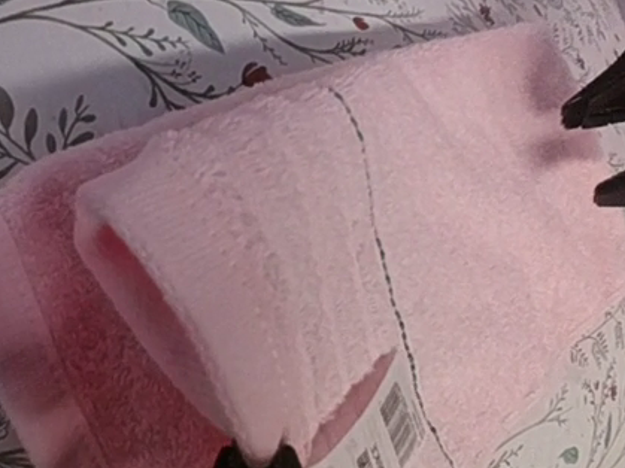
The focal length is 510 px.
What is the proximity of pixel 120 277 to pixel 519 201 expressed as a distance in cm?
18.1

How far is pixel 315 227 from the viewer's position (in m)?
0.125

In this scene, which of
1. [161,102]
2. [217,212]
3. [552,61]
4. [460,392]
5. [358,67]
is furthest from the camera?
[552,61]

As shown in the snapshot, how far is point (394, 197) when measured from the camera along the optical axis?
158mm

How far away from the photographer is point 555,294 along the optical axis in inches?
9.00

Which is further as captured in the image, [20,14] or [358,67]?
[358,67]

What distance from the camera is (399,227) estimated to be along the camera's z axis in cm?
15.8

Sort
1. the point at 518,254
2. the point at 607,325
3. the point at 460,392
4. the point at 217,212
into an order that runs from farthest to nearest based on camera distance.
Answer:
the point at 607,325
the point at 518,254
the point at 460,392
the point at 217,212

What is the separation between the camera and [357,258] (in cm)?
13.9

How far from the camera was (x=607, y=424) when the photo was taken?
0.279 meters

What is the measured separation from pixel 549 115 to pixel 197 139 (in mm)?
211

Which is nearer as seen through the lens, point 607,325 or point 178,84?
point 178,84

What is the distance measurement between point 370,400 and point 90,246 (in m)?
0.080

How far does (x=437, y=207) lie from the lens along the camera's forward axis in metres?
0.175

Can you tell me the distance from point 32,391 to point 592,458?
305 millimetres

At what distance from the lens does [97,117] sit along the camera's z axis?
0.123 metres

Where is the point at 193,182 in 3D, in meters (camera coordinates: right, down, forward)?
(-0.024, -0.010, 0.100)

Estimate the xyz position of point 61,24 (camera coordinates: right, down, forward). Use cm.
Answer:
(-6.8, -5.8, 11.9)

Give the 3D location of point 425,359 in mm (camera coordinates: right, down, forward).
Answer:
(38, 42, 163)

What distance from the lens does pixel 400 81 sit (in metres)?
0.168

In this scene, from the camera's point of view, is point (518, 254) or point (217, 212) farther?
point (518, 254)

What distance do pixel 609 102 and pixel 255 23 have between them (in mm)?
165

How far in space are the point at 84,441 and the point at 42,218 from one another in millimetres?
53
